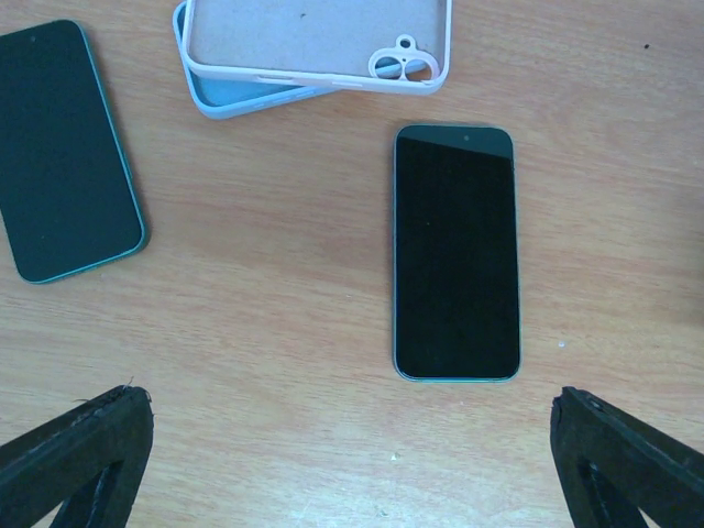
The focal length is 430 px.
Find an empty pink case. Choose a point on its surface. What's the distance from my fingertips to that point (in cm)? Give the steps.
Where the fingertips would meet: pixel (351, 413), depth ≈ 9.5 cm
Empty pink case: pixel (320, 45), depth ≈ 24.9 cm
Forward = object depth - fingertip depth = 24.9 - 9.5 = 15.4 cm
Right of the fingertips ≈ -1.7 cm
Down from the fingertips ≈ -15.9 cm
Straight-line distance = sqrt(forward^2 + right^2 + down^2) = sqrt(15.4^2 + (-1.7)^2 + (-15.9)^2) = 22.2 cm
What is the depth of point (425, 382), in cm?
23.9
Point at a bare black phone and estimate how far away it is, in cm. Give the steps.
Location: (457, 253)
Edges: (456, 124), (456, 381)
Size in pixels = 381 - 124 = 257 px
Physical size ≈ 14.8 cm
Depth = focal length * physical size / size in pixels = 430 * 14.8 / 257 = 24.8 cm
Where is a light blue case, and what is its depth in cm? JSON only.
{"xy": [237, 98], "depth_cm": 25.1}
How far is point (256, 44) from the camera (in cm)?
24.7
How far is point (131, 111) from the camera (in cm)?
25.5
